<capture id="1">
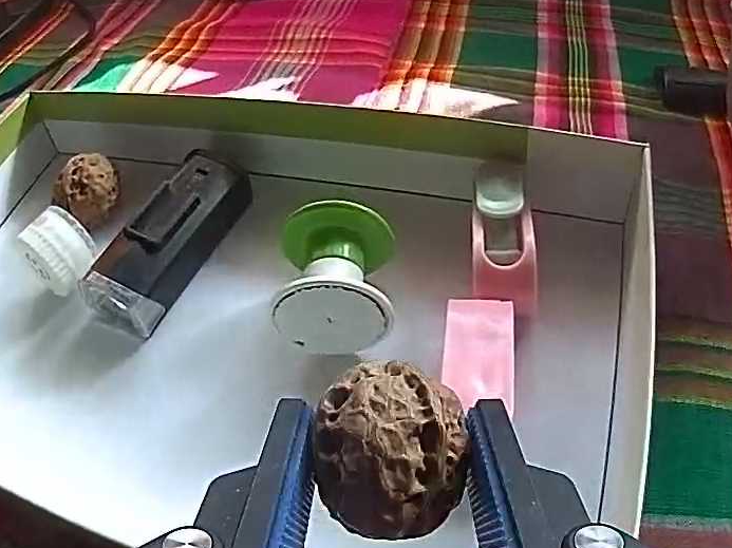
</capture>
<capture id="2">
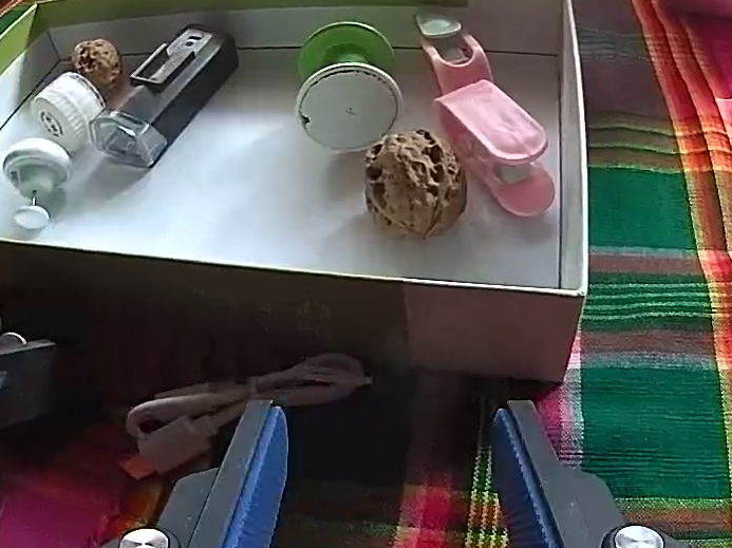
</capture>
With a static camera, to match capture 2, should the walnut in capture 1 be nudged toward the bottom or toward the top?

toward the top

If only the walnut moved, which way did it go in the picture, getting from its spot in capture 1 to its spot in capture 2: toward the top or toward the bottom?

toward the top

